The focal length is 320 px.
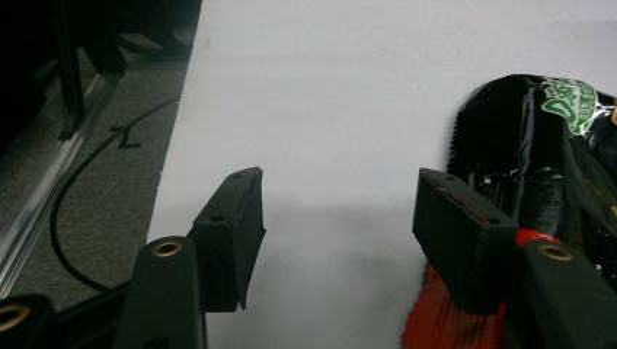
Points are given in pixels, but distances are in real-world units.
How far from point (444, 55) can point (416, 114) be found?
60 millimetres

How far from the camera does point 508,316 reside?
62 mm

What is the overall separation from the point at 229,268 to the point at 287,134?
9.3 cm

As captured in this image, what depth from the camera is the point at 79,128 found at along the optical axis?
1001 millimetres

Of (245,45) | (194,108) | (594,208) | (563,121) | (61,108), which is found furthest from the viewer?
(61,108)

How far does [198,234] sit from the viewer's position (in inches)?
2.74

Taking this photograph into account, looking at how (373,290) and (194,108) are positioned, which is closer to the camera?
(373,290)

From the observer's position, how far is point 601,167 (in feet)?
0.368

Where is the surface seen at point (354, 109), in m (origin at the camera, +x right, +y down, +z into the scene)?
(0.024, -0.034, 0.165)

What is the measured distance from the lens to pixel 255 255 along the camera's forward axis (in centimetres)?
9.1

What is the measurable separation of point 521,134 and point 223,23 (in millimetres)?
190

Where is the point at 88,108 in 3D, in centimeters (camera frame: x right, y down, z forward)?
(-74.1, -22.4, 105.2)

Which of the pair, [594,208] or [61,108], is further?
[61,108]

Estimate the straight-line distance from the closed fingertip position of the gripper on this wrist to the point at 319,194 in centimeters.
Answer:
2.1

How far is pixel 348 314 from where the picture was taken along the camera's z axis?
0.106 meters

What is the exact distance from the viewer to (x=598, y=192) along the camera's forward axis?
103mm

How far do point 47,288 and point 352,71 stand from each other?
0.877m

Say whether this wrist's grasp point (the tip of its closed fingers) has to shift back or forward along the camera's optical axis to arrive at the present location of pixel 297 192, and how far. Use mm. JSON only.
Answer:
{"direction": "forward", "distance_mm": 21}

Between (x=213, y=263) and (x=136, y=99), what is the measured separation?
1198mm

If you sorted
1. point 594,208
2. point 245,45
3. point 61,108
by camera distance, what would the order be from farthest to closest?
point 61,108, point 245,45, point 594,208

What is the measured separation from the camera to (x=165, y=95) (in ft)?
3.606

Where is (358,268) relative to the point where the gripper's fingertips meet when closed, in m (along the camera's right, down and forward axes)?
(0.009, 0.027, 0.001)

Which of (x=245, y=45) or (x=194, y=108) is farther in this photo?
(x=245, y=45)

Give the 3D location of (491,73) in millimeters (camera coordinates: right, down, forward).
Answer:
(107, -60, 185)

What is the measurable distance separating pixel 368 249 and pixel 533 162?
6.4cm

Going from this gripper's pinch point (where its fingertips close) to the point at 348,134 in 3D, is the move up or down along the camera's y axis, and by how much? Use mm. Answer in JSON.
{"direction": "up", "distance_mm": 27}

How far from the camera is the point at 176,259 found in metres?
0.063
